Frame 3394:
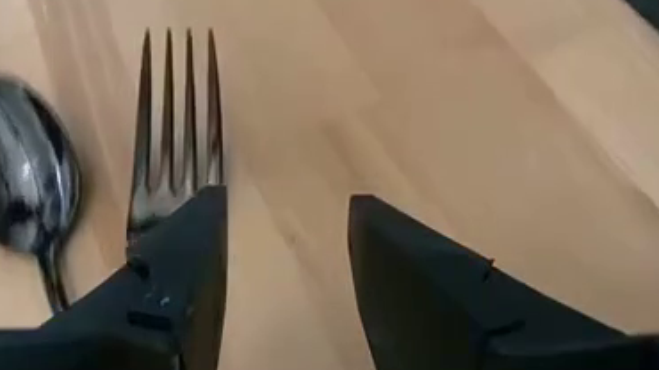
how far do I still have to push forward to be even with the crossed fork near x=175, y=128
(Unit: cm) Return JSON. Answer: {"result_cm": 6.7}
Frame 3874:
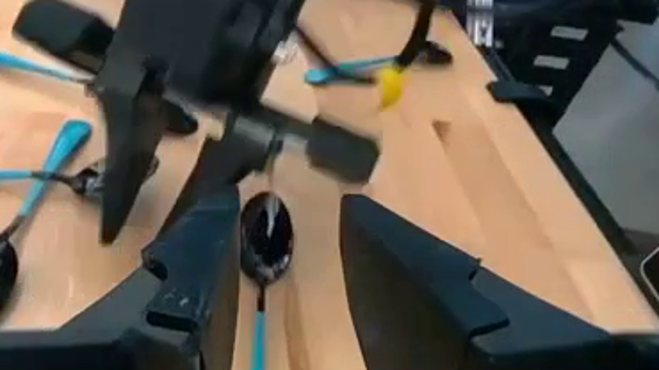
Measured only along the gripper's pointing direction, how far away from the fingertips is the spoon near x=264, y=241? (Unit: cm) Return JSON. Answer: {"result_cm": 18.4}
